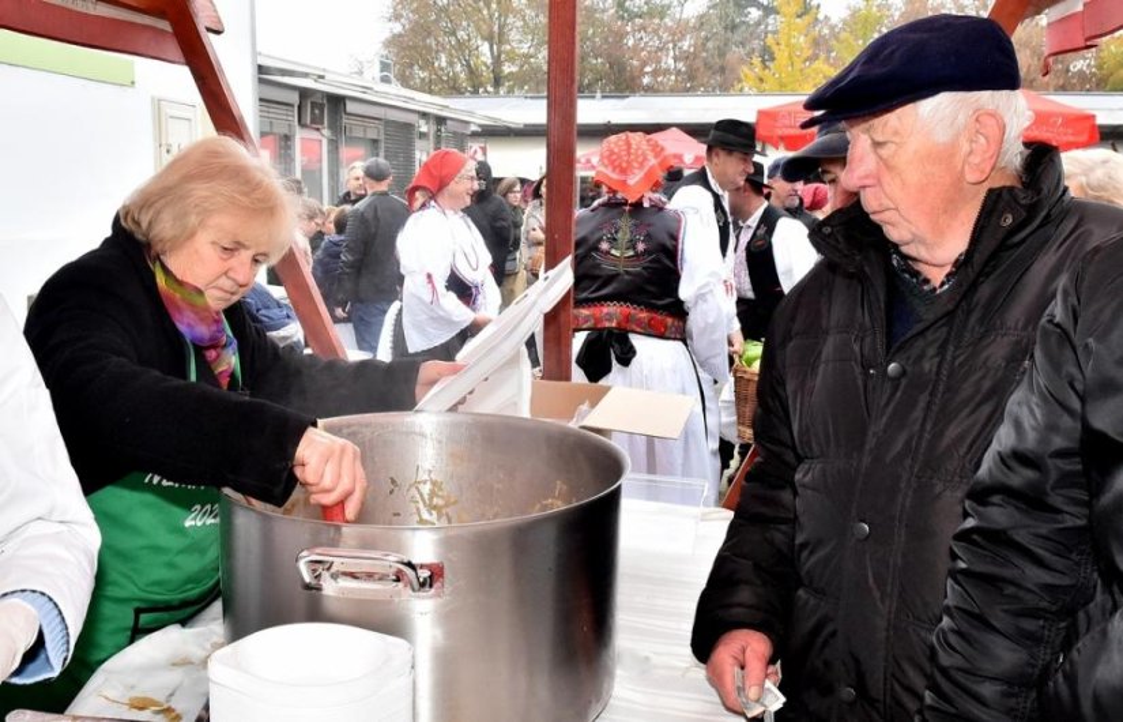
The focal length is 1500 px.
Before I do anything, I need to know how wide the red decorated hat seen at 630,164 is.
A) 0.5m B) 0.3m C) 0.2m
C
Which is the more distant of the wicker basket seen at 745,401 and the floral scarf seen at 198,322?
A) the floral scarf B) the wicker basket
B
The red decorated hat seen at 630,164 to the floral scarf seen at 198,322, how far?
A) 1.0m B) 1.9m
B
